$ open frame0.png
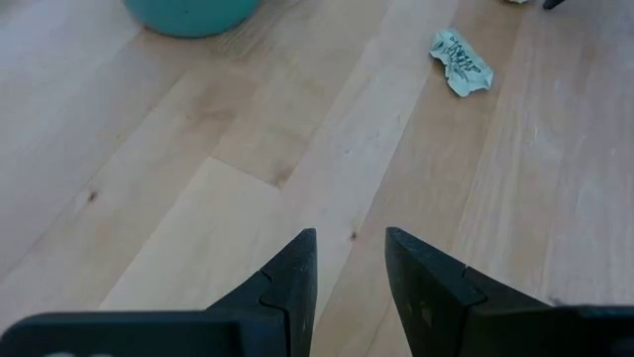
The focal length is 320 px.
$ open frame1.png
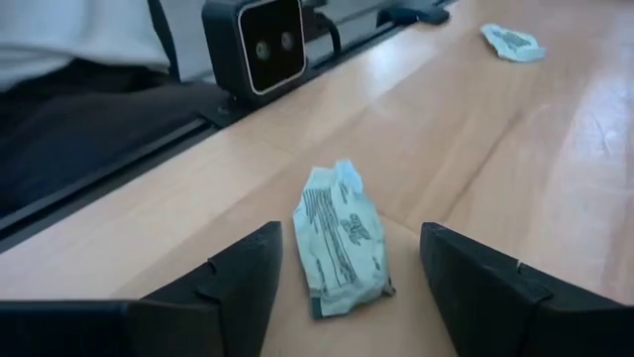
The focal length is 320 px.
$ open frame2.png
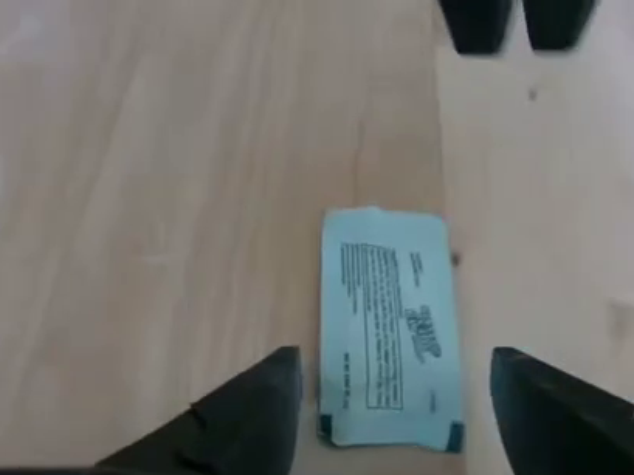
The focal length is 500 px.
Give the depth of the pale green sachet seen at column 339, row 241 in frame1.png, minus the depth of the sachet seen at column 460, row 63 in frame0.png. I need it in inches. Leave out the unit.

-4.3

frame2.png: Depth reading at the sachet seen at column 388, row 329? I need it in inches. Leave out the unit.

4.6

